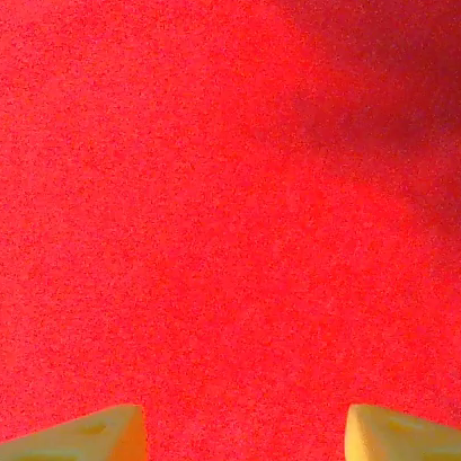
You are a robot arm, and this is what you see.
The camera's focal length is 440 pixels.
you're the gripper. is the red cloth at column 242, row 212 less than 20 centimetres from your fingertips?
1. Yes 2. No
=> 1
